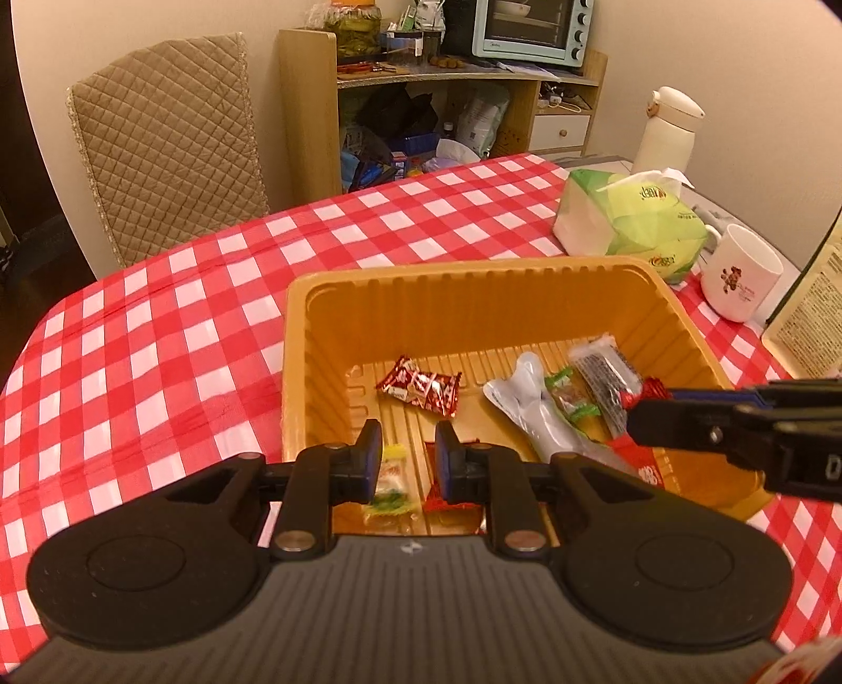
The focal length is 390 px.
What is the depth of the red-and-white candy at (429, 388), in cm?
25.3
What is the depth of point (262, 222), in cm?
38.6
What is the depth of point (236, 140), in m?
0.783
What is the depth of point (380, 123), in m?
1.034
